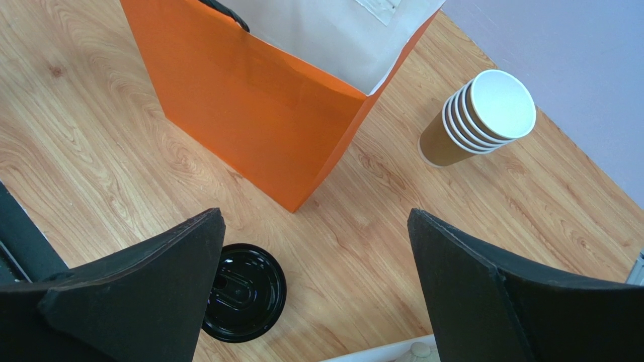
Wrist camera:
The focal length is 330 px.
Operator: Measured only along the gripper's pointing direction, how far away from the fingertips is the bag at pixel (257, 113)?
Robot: 11.9 cm
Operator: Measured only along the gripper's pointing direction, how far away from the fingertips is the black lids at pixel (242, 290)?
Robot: 3.7 cm
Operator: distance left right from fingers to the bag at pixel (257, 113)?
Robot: 4.7 cm left
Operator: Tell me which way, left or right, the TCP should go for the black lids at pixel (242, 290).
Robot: left
